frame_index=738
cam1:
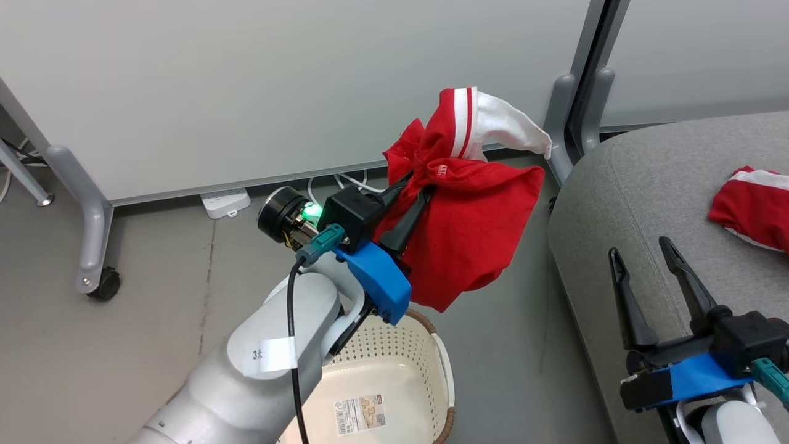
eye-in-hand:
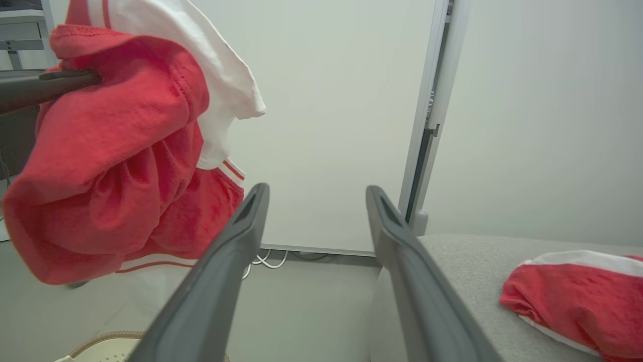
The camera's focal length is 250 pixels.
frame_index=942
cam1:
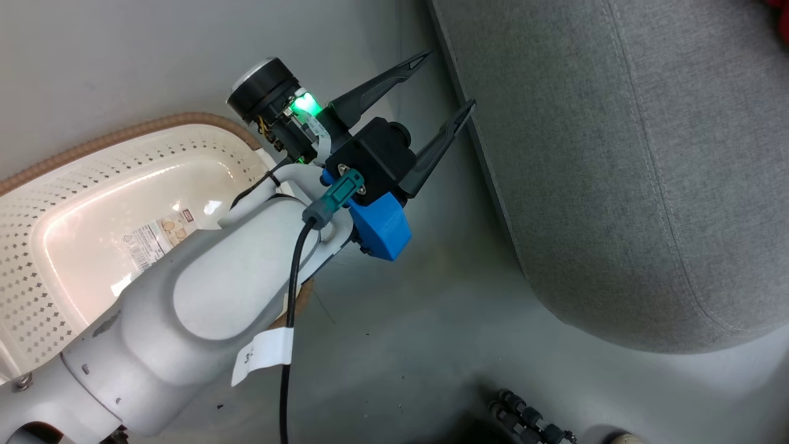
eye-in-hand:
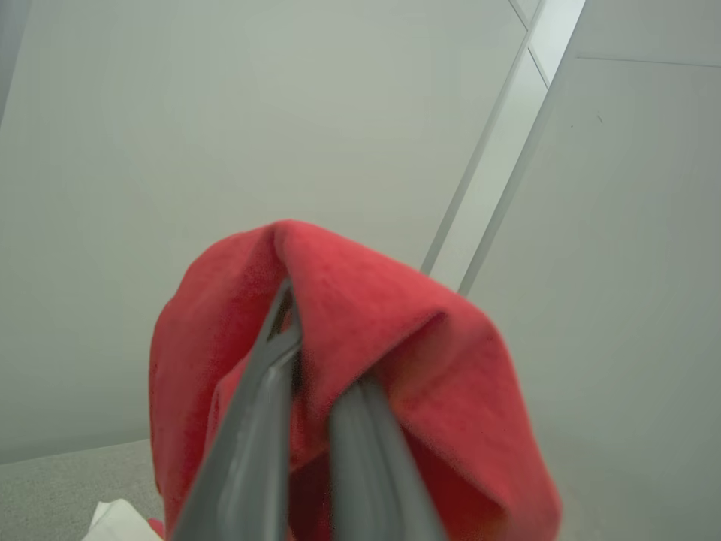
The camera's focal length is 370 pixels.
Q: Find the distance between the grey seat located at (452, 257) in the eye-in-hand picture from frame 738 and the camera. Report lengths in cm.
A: 38.4
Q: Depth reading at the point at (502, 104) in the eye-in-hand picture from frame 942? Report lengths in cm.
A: 99.5
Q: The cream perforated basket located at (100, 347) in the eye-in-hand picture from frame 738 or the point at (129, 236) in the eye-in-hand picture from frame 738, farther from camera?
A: cream perforated basket located at (100, 347) in the eye-in-hand picture from frame 738
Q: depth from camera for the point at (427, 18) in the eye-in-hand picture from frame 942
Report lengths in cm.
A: 76.2
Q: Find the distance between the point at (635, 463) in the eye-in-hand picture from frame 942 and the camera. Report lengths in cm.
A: 73.4
